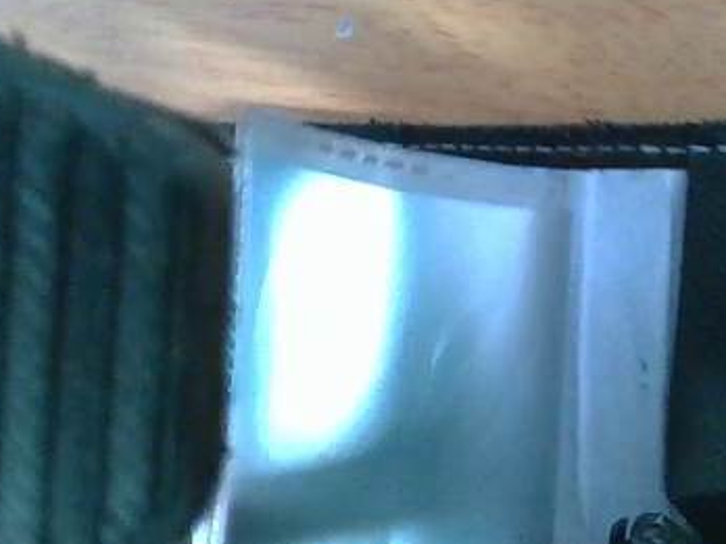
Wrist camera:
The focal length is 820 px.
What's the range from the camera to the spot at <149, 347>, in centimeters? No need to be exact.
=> 4
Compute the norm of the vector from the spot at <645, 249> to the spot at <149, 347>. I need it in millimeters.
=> 69
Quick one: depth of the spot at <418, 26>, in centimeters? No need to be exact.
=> 12
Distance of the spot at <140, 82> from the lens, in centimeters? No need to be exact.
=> 15
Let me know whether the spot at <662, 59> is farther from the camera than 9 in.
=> Nope.
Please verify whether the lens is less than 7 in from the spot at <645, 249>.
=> Yep.
